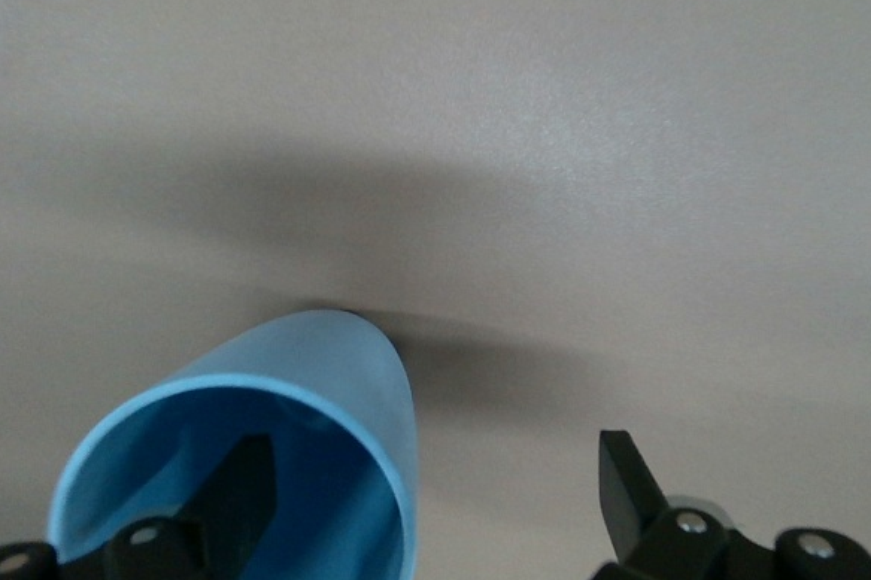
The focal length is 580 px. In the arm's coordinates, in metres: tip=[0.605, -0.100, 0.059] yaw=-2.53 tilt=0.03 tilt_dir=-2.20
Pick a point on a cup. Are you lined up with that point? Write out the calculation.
Cup: pixel (345, 376)
Where the gripper would land: (437, 446)
Gap right in the picture ≈ -0.023 m
Gap up in the picture ≈ 0.027 m
Picture right, in the arm's axes = (cos(yaw), sin(yaw)) = (cos(-2.53), sin(-2.53)) = (-0.819, -0.574)
Picture up, in the arm's axes = (-sin(yaw), cos(yaw)) = (0.574, -0.819)
Move = gap right · picture right + gap up · picture up = -0.023 · (-0.819, -0.574) + 0.027 · (0.574, -0.819) = (0.034, -0.009) m
New position = tip + move = (0.605, -0.100) + (0.034, -0.009) = (0.639, -0.109) m
Length of the move = √(0.034² + (-0.009)²) = 0.035 m
Lined up (within 0.02 m)? 0.035 ≥ 0.02, so no
